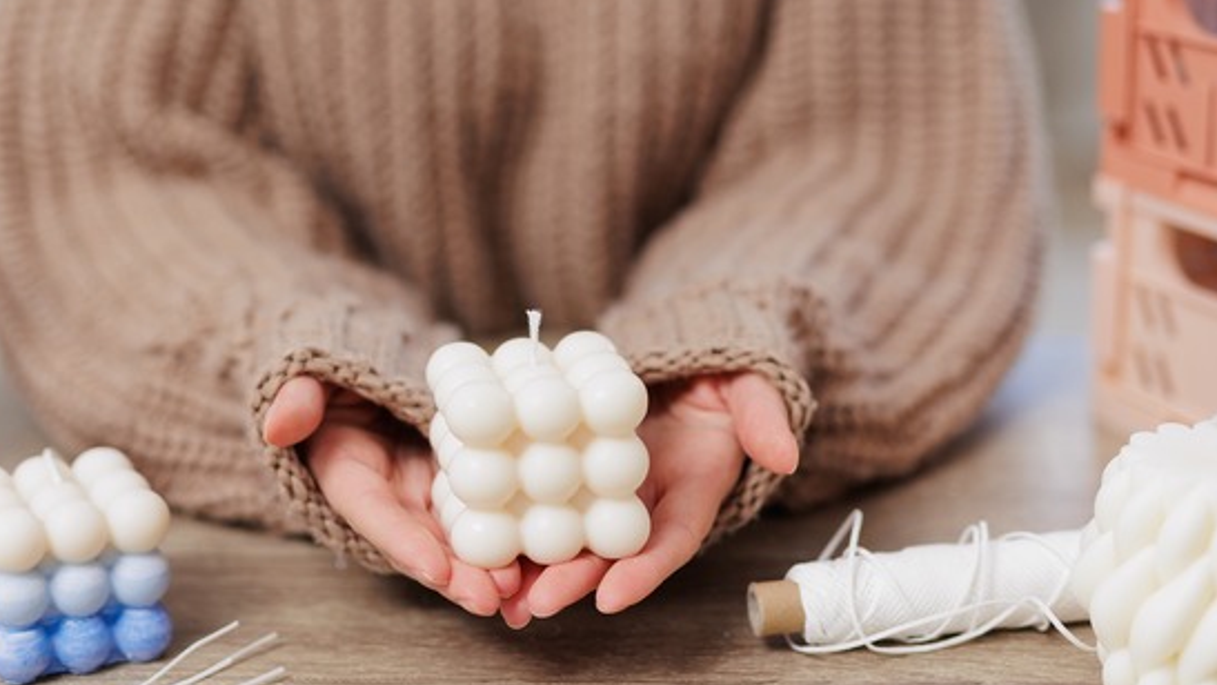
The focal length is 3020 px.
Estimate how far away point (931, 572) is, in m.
0.794
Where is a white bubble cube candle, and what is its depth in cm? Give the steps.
Pixel: (539, 450)
Endpoints: (503, 343), (572, 557)
Apparent size = √((572 - 503)² + (557 - 343)²) = 225 px
Physical size ≈ 5.5 cm
Distance = focal length · physical size / apparent size = 3020 · 5.5 / 225 = 73.8 cm
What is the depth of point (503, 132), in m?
1.007
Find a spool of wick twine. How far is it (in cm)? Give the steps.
Pixel: (917, 592)
Endpoints: (748, 610), (1069, 570)
Apparent size = √((1069 - 748)² + (610 - 570)²) = 323 px
Physical size ≈ 8.5 cm
Distance = focal length · physical size / apparent size = 3020 · 8.5 / 323 = 79.5 cm
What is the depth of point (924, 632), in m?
0.789
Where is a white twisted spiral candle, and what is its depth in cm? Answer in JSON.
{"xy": [1213, 574], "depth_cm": 73.0}
